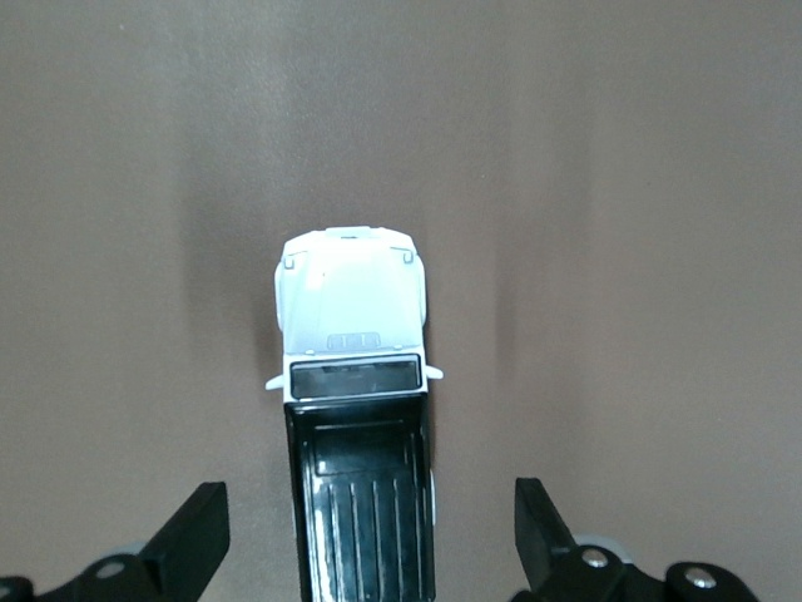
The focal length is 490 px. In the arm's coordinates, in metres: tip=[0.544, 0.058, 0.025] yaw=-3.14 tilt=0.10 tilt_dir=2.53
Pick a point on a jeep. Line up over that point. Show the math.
Jeep: at (354, 315)
Spot straight below the gripper: (374, 490)
Gap right in the picture ≈ -0.005 m
Gap up in the picture ≈ 0.059 m
Picture right, in the arm's axes = (cos(yaw), sin(yaw)) = (cos(-3.14), sin(-3.14)) = (-1.000, -0.002)
Picture up, in the arm's axes = (-sin(yaw), cos(yaw)) = (0.002, -1.000)
Move = gap right × picture right + gap up × picture up = -0.005 × (-1.000, -0.002) + 0.059 × (0.002, -1.000) = (0.005, -0.059) m
Target = tip + move = (0.544, 0.058) + (0.005, -0.059) = (0.549, -0.001) m
Length of the move = √(0.005² + (-0.059)²) = 0.059 m
Lined up already (within 0.02 m)? 0.059 ≥ 0.02, so no
